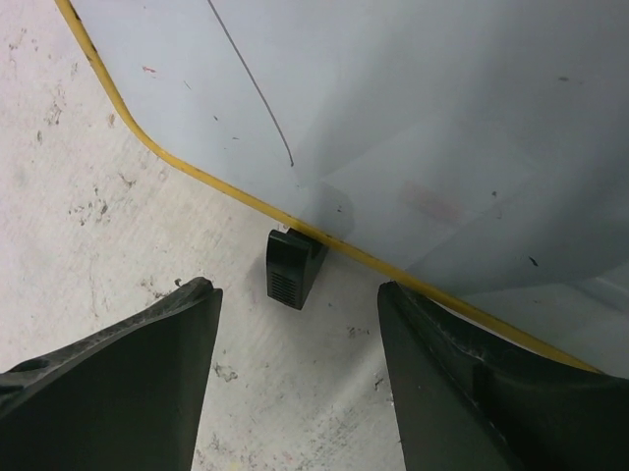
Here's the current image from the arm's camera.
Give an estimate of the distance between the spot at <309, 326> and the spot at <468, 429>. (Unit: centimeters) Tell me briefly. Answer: 9.6 centimeters
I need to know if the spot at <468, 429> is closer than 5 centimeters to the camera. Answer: no
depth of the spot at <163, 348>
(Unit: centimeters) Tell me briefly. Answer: It's roughly 9.0 centimeters from the lens.
